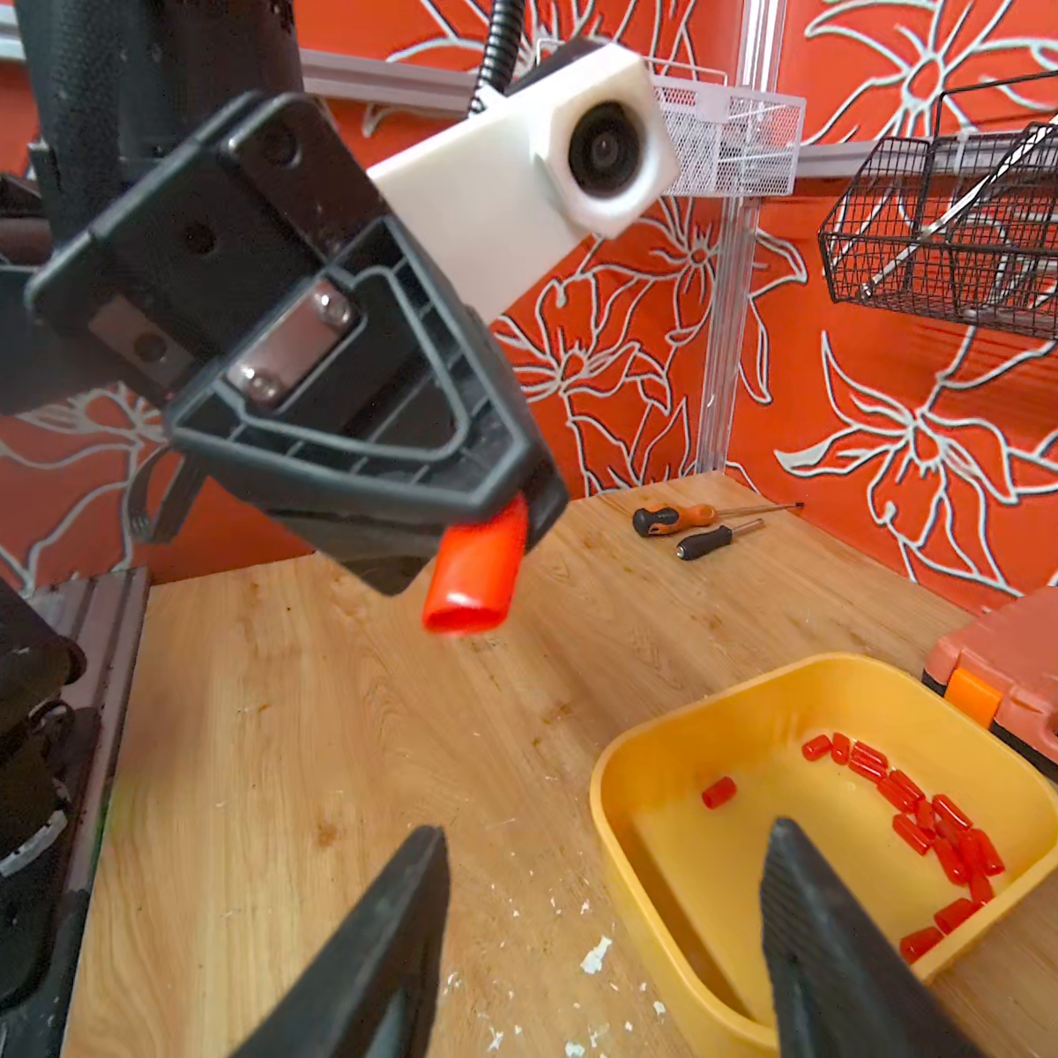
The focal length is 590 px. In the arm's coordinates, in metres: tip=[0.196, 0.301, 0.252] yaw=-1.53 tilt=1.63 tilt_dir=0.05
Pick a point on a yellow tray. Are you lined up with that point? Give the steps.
Yellow tray: at (686, 853)
Going straight down, the gripper lands: below the image
Offset right in the image ≈ 0.061 m
Offset up in the image ≈ 0.187 m
Image right, in the arm's axes = (cos(yaw), sin(yaw)) = (cos(-1.53), sin(-1.53)) = (0.041, -0.999)
Image up, in the arm's axes = (-sin(yaw), cos(yaw)) = (0.999, 0.041)
Move = offset right · image right + offset up · image up = 0.061 · (0.041, -0.999) + 0.187 · (0.999, 0.041) = (0.189, -0.053) m
Goal = tip + move = (0.196, 0.301) + (0.189, -0.053) = (0.385, 0.248) m
Distance to move = √(0.189² + (-0.053)²) = 0.196 m
Lined up (within 0.02 m)? 0.196 ≥ 0.02, so no
